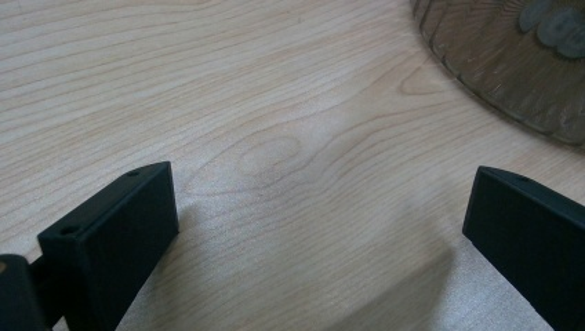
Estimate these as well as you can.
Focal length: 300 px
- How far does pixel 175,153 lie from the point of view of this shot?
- Depth: 0.108 metres.
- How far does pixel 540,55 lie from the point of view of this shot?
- Depth: 0.104 metres.
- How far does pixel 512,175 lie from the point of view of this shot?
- Depth: 0.078 metres.
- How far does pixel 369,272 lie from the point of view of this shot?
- Depth: 0.093 metres.
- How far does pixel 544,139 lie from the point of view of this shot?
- Depth: 0.123 metres.
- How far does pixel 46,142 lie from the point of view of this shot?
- Depth: 0.107 metres.
